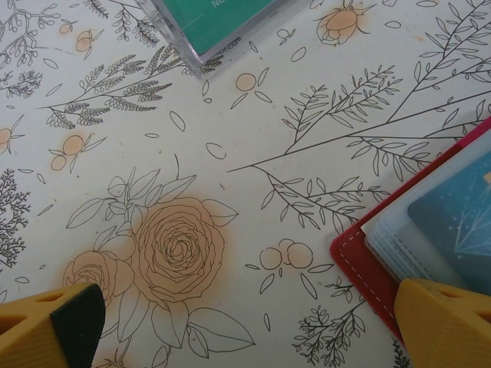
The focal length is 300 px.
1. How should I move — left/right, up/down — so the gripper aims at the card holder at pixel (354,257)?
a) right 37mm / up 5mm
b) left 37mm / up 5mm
a
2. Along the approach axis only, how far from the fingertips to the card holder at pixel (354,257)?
14mm
